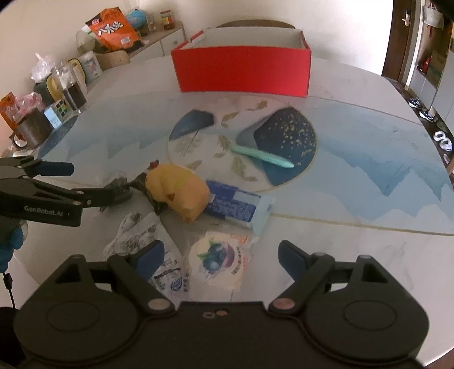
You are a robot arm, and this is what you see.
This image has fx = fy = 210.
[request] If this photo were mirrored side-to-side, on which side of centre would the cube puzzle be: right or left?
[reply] right
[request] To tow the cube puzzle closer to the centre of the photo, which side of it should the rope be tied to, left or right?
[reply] right
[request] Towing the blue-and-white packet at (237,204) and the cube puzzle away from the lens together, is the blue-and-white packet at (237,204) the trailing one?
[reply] yes
